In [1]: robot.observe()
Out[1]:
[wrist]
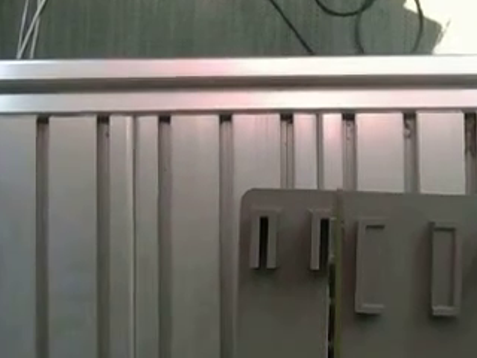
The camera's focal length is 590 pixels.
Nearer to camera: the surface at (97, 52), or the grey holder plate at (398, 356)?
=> grey holder plate at (398, 356)
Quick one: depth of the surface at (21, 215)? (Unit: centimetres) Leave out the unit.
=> 39.5
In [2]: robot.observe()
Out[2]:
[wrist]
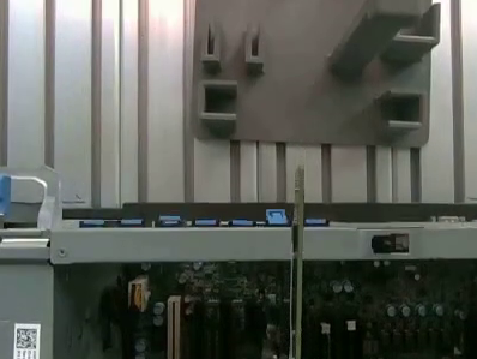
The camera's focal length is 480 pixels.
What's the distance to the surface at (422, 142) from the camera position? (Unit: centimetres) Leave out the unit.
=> 41.0
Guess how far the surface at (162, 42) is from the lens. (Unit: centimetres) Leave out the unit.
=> 42.0
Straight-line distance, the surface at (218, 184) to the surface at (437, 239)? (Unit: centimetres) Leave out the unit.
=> 21.1
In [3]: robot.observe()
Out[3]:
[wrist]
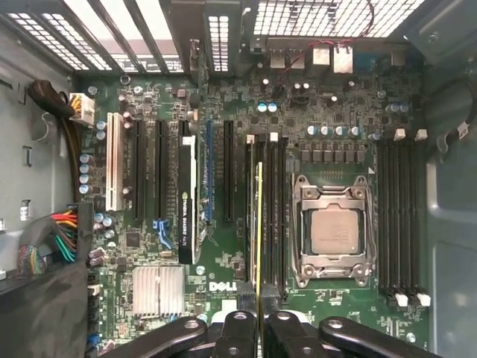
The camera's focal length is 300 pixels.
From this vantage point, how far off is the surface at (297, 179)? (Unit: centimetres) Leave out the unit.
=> 27.3
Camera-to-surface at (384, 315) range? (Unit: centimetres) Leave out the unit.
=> 27.2
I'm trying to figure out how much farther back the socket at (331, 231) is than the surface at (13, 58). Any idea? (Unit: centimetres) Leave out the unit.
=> 7.2
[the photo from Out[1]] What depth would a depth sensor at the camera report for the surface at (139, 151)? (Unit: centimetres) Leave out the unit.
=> 39.4
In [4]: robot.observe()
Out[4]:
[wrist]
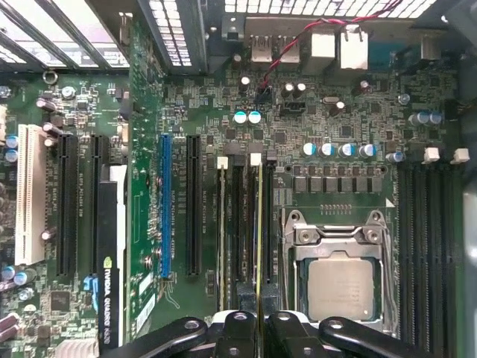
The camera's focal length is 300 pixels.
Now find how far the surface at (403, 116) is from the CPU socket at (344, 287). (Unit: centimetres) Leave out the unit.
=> 12.4
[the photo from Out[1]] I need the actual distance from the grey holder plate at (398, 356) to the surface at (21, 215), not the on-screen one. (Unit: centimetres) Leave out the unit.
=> 25.8
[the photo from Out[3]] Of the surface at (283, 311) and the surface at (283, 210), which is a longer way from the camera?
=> surface at (283, 210)
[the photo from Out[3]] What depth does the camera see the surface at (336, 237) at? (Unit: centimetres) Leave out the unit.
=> 26.6
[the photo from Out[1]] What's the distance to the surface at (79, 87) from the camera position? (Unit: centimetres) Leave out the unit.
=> 40.4
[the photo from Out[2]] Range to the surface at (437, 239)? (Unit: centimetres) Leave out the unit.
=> 23.9
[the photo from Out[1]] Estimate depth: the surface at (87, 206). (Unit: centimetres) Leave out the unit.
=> 39.2
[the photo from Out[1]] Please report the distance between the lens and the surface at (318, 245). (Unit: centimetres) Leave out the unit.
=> 34.8
